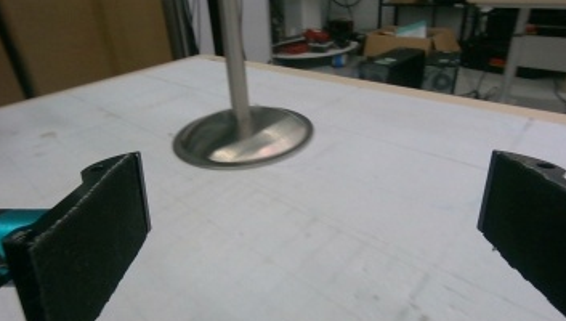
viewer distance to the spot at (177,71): 63 cm
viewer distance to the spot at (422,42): 237 cm
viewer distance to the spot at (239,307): 18 cm
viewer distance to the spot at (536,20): 214 cm
